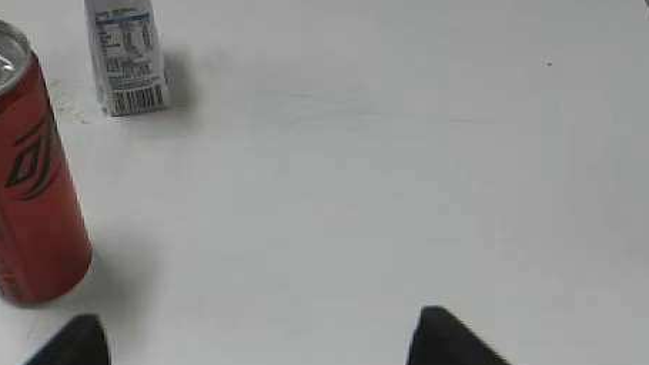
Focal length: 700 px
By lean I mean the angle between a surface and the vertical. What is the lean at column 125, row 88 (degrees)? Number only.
3

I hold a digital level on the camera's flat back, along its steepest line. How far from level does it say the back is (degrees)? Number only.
43

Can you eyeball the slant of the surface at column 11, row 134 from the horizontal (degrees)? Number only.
89

